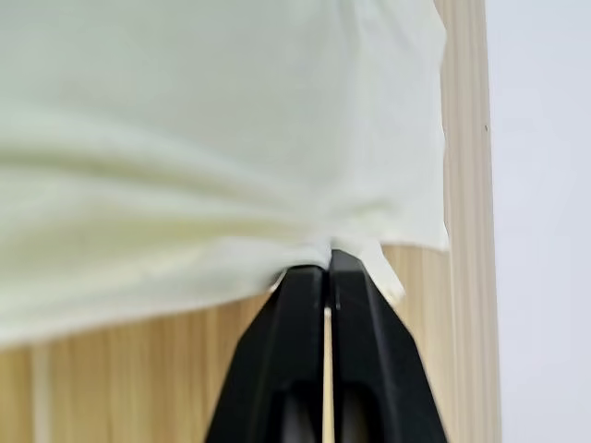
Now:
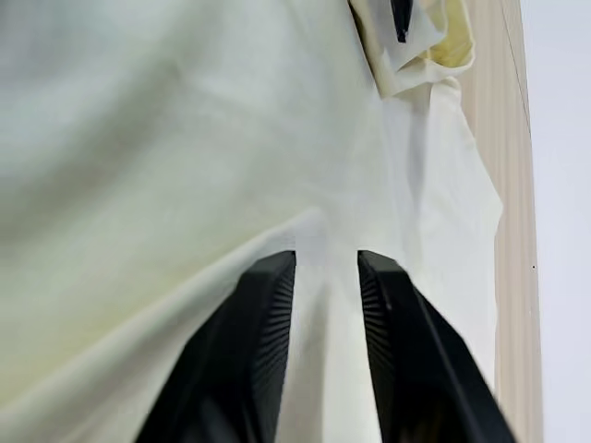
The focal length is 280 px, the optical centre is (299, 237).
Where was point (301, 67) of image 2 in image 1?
out of view
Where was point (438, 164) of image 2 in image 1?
out of view
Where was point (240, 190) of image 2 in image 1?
out of view
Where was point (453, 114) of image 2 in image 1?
out of view
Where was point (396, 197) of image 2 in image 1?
out of view
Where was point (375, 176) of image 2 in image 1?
out of view
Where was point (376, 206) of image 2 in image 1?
out of view
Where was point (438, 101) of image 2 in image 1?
out of view
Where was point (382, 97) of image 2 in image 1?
out of view
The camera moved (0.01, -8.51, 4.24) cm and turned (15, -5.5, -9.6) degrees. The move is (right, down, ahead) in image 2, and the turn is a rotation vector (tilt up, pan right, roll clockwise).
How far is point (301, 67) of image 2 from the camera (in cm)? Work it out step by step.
In image 1: out of view, so can't triangulate
Estimated depth: about 13.2 cm
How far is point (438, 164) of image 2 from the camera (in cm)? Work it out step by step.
In image 1: out of view, so can't triangulate
Estimated depth: about 23.6 cm
